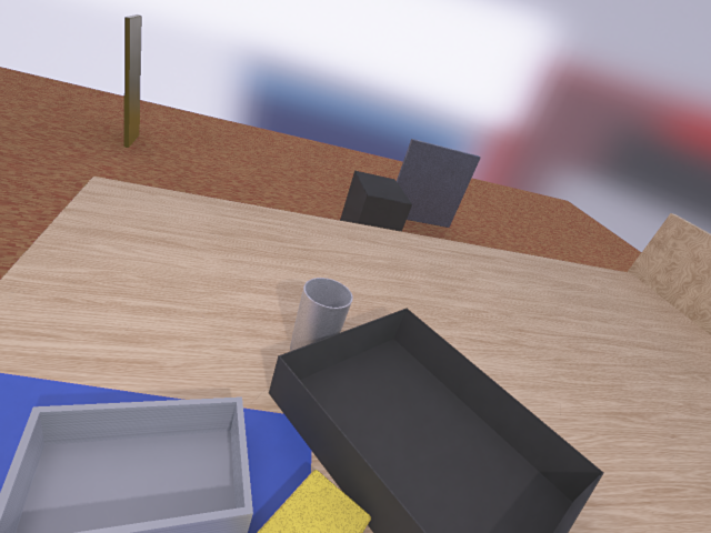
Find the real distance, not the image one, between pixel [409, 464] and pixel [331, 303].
approximately 23.5 cm
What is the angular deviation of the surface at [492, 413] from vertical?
approximately 0 degrees
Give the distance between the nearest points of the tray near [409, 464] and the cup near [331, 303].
approximately 0.5 cm
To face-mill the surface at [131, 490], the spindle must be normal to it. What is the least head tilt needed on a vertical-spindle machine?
approximately 0 degrees
